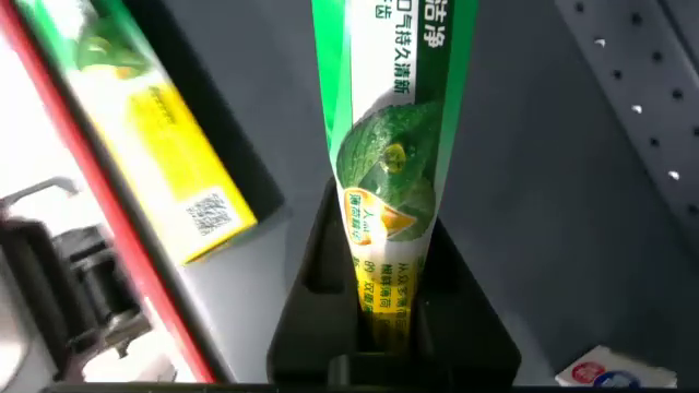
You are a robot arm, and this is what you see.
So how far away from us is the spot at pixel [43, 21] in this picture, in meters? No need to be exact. It's 0.14 m away.
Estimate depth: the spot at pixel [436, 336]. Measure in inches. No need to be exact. 3 in.
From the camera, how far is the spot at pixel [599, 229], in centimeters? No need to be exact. Close to 23 cm.
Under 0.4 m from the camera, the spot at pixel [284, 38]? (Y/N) Y
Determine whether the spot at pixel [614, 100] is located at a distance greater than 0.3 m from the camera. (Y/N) N
